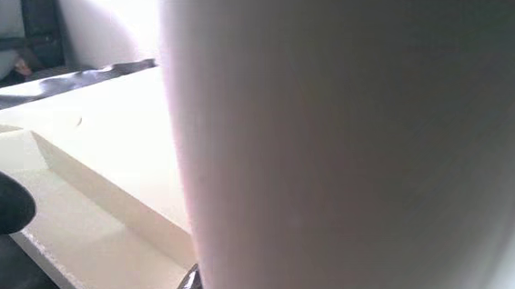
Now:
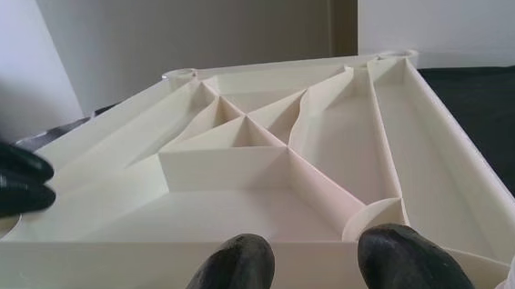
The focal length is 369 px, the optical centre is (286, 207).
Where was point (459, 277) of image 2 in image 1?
on the gripper
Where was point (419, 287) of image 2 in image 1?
on the gripper
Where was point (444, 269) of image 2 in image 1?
on the gripper
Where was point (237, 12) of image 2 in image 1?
out of view
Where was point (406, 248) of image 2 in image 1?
on the gripper
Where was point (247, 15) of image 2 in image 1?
out of view
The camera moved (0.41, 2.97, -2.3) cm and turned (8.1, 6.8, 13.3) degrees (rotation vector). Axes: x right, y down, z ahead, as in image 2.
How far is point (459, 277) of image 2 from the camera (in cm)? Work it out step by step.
In image 1: it moves with the camera, so can't triangulate
Estimated depth ≈ 6.8 cm
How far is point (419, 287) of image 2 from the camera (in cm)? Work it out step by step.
In image 1: it moves with the camera, so can't triangulate
Estimated depth ≈ 6.8 cm
